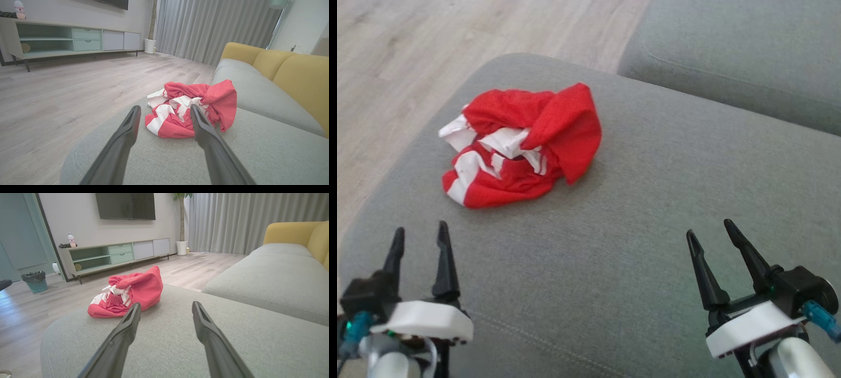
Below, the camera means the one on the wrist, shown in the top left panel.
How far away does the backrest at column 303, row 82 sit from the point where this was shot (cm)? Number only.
88.2
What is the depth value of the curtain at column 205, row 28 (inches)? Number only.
132.3
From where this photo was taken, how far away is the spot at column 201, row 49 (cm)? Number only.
359.2
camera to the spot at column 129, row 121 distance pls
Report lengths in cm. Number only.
9.2
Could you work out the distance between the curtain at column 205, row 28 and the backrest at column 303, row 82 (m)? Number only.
3.045
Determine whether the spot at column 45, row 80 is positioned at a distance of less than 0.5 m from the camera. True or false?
false
